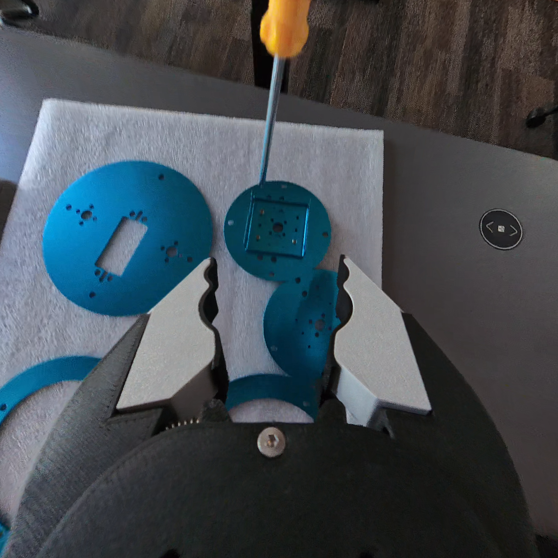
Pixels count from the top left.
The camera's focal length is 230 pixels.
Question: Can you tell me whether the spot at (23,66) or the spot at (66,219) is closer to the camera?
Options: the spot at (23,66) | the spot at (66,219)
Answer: the spot at (66,219)

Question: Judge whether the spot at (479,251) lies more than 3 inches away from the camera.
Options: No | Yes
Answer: Yes

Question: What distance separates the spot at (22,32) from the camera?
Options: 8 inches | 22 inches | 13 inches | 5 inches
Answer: 8 inches

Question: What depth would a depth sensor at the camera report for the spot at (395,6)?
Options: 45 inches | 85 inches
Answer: 45 inches

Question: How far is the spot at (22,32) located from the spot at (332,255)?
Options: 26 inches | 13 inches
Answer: 13 inches

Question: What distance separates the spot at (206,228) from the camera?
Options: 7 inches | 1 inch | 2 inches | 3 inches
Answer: 7 inches

